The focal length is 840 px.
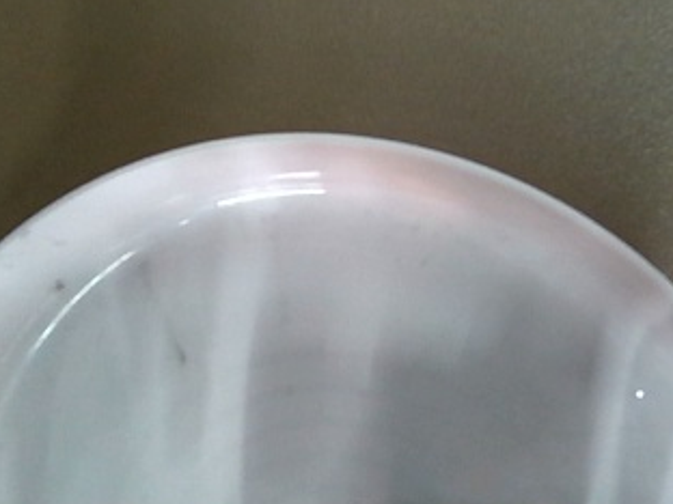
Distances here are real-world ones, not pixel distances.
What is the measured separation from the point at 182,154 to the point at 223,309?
0.105ft

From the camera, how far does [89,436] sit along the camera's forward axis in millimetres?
177

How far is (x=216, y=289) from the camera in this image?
6.60 inches

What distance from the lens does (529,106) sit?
0.155 meters

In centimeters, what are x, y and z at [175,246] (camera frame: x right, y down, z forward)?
(-3.1, -0.1, 16.8)

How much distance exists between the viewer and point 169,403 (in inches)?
6.79

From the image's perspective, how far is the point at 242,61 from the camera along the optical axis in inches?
6.61

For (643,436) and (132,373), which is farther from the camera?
(132,373)

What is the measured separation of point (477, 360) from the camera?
0.156 meters

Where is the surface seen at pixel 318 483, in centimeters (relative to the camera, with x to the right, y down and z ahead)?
(-0.3, 4.6, 16.6)

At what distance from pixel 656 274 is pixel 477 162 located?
39mm

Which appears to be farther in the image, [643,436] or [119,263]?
[119,263]

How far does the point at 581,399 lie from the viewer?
0.152 meters

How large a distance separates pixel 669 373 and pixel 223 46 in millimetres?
106

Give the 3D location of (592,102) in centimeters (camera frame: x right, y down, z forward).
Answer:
(4.7, -2.8, 15.2)

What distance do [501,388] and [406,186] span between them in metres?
0.042

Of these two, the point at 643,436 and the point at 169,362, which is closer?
the point at 643,436

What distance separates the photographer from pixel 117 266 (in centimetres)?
17.0

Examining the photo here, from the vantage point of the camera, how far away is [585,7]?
0.495ft

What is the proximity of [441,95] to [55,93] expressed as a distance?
0.259ft

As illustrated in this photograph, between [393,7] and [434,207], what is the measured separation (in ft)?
0.129
